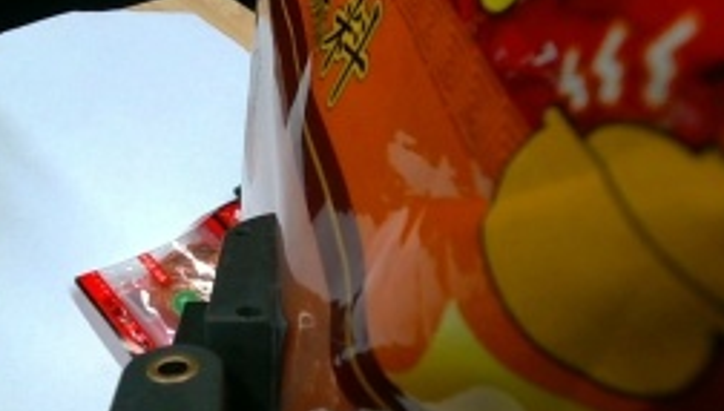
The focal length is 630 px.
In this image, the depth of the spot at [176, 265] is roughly 37.5 centimeters.
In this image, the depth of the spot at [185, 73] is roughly 57.3 centimeters.
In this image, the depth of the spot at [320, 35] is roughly 8.5 centimeters.
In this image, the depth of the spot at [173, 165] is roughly 47.7 centimeters.
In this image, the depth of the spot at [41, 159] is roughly 45.9 centimeters.
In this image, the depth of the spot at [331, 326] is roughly 7.6 centimeters.
